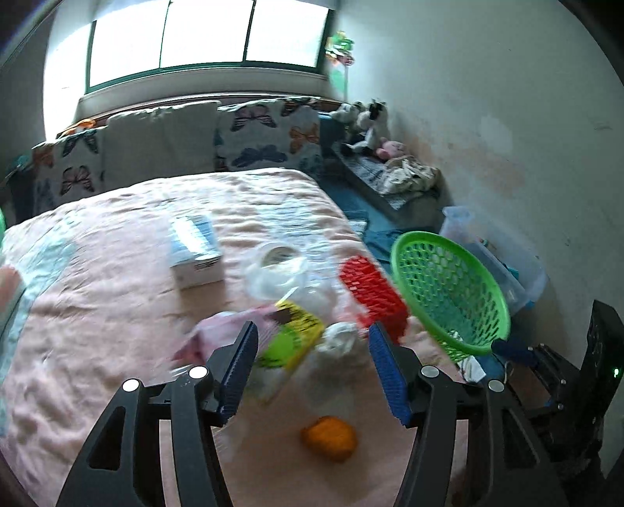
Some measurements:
Q1. Checking: how far is the crumpled white wad at pixel (340,340) from my camera right now, in millimeters?
A1. 200 mm.

Q2. How far does the yellow-green carton at pixel (291,344) lie from the point of view of this shot, in millimeters?
A2. 199 mm.

Q3. What depth would a depth sensor at the camera report for the surface at (434,147), in millimeters?
A3. 1013 mm.

Q4. 700 mm: is the surface at (281,151) farther than that from the camera?
A4. Yes.

Q5. The surface at (214,130) or the surface at (324,250), which one's closer?
A5. The surface at (324,250).

